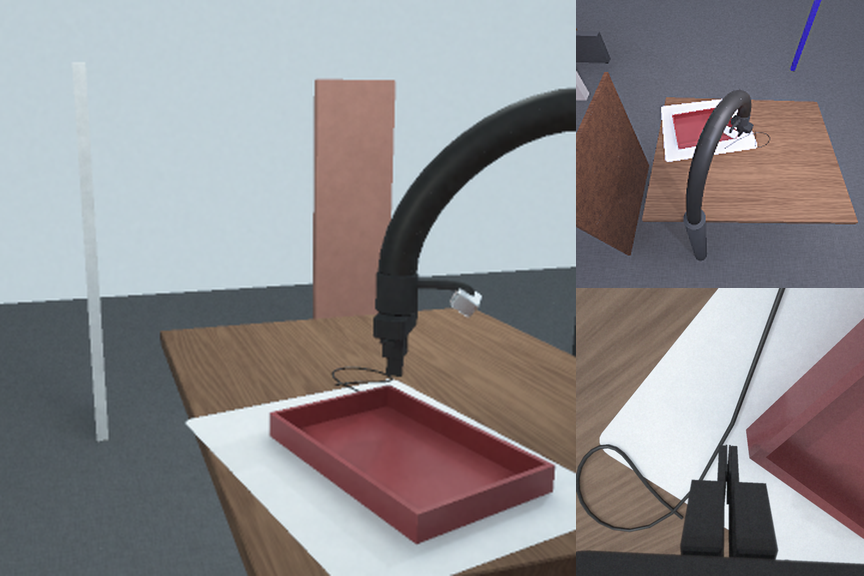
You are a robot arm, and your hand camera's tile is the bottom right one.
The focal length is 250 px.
Query: Which is the more faraway one, the surface at <693, 329> or the surface at <675, 548>? Answer in a sentence.
Result: I think the surface at <675, 548>.
Query: am i right that the surface at <583, 511> is further from camera than the surface at <814, 468>
Return a boolean.
Result: true
Query: Camera distance of the surface at <818, 347>? Tell me briefly.
Result: Approximately 15.1 centimetres.
Query: Can you tell me whether the surface at <835, 392> or the surface at <623, 413> is closer to the camera? Answer in a sentence.
Result: The surface at <835, 392> is the nearer one.
Query: need distance the surface at <693, 329> to the surface at <835, 392>
Tell me briefly.
Result: 8.7 centimetres or so.
